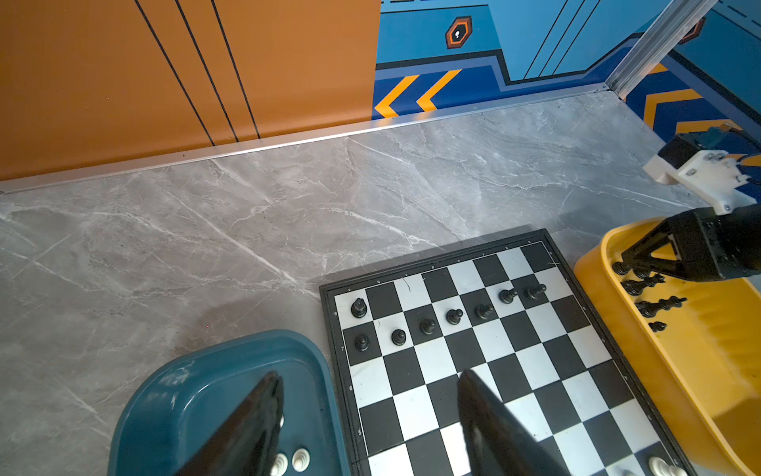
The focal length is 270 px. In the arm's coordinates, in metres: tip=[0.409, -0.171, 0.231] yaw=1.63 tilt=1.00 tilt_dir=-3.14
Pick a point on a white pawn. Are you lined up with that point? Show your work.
White pawn: pixel (299, 461)
Spot straight below the gripper: (351, 396)
Offset right in the picture ≈ -0.046 m
Offset up in the picture ≈ -0.048 m
Picture right, in the arm's axes = (cos(yaw), sin(yaw)) = (cos(1.63), sin(1.63)) = (-0.059, 0.998)
Picture up, in the arm's axes = (-sin(yaw), cos(yaw)) = (-0.998, -0.059)
Move = offset right · picture right + offset up · picture up = -0.046 · (-0.059, 0.998) + (-0.048) · (-0.998, -0.059) = (0.051, -0.043) m
New position = tip + move = (0.409, -0.171) + (0.051, -0.043) = (0.460, -0.214) m
Length of the move = √(0.051² + (-0.043)²) = 0.067 m
Lined up (within 0.02 m)? 0.067 ≥ 0.02, so no
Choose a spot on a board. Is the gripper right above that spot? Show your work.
Board: pixel (543, 352)
Spot straight below the gripper: (351, 396)
Offset right in the picture ≈ 0.211 m
Offset up in the picture ≈ 0.038 m
Picture right, in the arm's axes = (cos(yaw), sin(yaw)) = (cos(1.63), sin(1.63)) = (-0.059, 0.998)
Picture up, in the arm's axes = (-sin(yaw), cos(yaw)) = (-0.998, -0.059)
Move = offset right · picture right + offset up · picture up = 0.211 · (-0.059, 0.998) + 0.038 · (-0.998, -0.059) = (-0.050, 0.208) m
New position = tip + move = (0.409, -0.171) + (-0.050, 0.208) = (0.359, 0.037) m
Length of the move = √((-0.050)² + 0.208²) = 0.214 m
Lined up (within 0.02 m)? 0.214 ≥ 0.02, so no
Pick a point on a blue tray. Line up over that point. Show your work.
Blue tray: pixel (191, 394)
Spot straight below the gripper: (351, 396)
Offset right in the picture ≈ -0.156 m
Offset up in the picture ≈ 0.004 m
Picture right, in the arm's axes = (cos(yaw), sin(yaw)) = (cos(1.63), sin(1.63)) = (-0.059, 0.998)
Picture up, in the arm's axes = (-sin(yaw), cos(yaw)) = (-0.998, -0.059)
Move = offset right · picture right + offset up · picture up = -0.156 · (-0.059, 0.998) + 0.004 · (-0.998, -0.059) = (0.005, -0.156) m
New position = tip + move = (0.409, -0.171) + (0.005, -0.156) = (0.414, -0.327) m
Length of the move = √(0.005² + (-0.156)²) = 0.156 m
Lined up before moving (within 0.02 m)? 0.156 ≥ 0.02, so no
